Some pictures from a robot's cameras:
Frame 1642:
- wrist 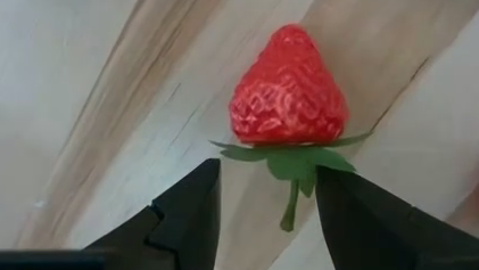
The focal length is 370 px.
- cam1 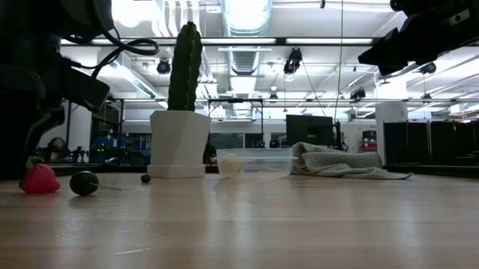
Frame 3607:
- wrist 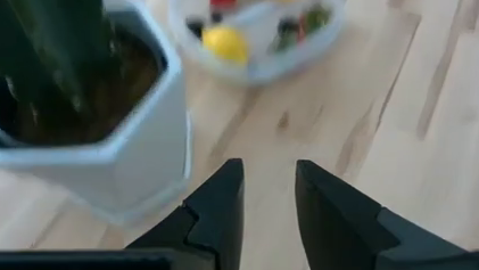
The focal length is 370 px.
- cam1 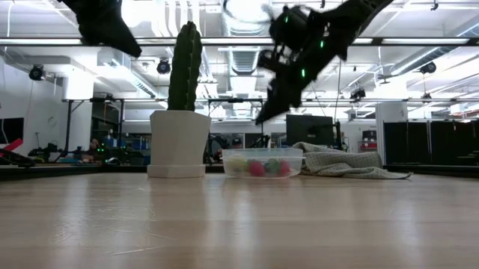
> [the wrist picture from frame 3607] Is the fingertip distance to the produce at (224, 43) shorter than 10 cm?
Nope.
